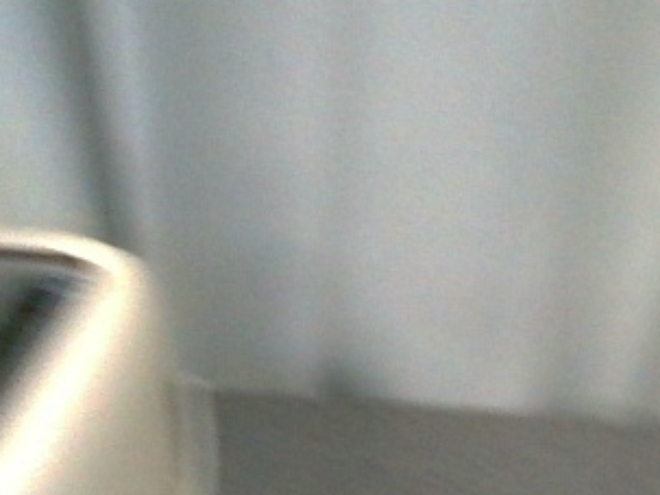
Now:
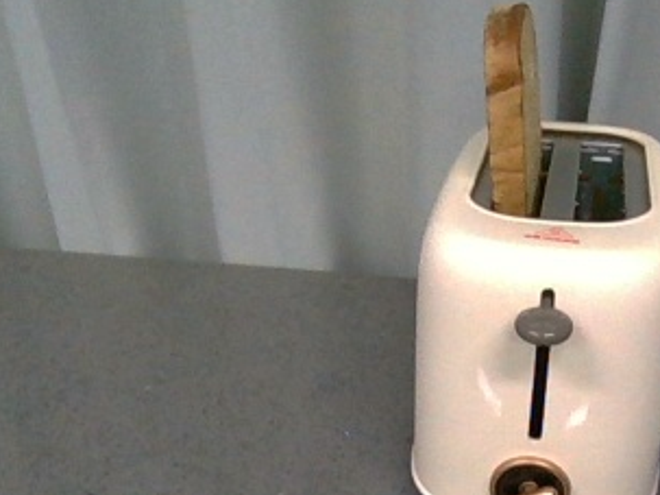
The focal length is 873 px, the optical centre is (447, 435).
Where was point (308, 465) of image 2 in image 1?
out of view
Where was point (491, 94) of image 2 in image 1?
out of view
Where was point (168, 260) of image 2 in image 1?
out of view
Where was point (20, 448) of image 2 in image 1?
out of view
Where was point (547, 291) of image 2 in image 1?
out of view
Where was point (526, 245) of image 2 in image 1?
out of view
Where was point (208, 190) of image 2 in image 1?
out of view
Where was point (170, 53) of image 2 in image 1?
out of view
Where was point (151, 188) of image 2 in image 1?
out of view
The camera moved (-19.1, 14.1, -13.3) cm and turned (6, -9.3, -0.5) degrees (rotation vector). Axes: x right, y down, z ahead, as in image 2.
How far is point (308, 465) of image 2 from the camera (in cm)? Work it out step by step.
Match in image 1: out of view, so can't triangulate
Depth ~ 50.9 cm
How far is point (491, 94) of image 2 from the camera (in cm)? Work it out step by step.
Match in image 1: out of view, so can't triangulate
Depth ~ 40.6 cm
